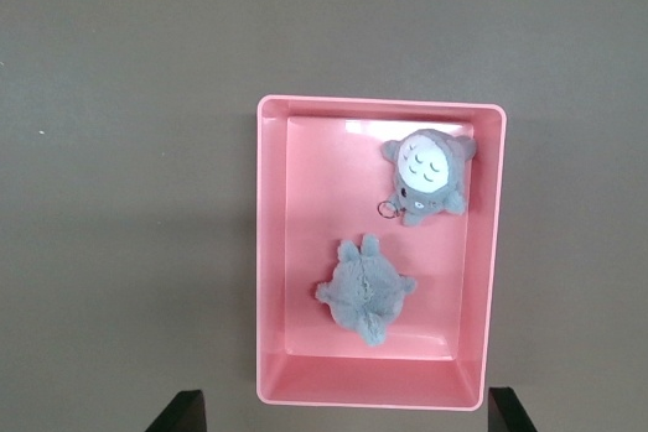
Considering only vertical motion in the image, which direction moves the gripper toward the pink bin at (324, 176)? up
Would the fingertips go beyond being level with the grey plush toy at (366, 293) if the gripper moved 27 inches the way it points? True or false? true
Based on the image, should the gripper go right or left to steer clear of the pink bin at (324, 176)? right
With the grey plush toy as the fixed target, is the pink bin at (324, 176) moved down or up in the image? down
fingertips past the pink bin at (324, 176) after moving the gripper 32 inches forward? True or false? true
